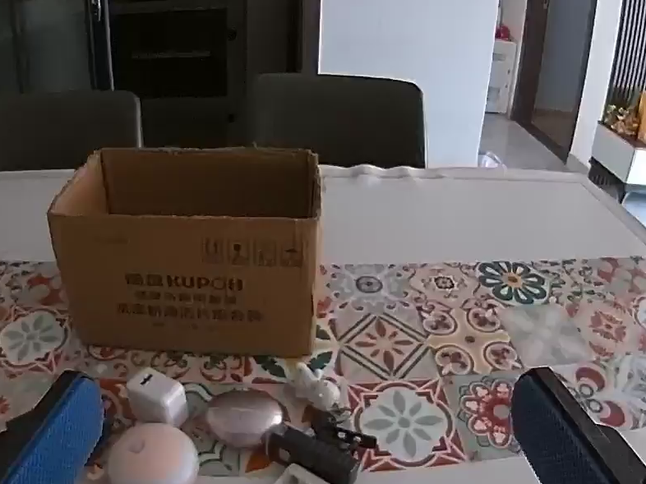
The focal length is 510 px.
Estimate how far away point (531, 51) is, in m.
3.529
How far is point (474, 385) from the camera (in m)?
0.445
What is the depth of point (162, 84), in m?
1.943
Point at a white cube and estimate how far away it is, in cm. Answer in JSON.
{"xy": [158, 398], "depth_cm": 37.0}
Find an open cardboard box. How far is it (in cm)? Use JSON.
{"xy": [191, 289], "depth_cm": 42.8}
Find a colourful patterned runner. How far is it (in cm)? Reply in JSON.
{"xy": [462, 361], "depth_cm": 47.3}
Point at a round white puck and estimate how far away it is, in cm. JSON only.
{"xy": [152, 462], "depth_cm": 32.8}
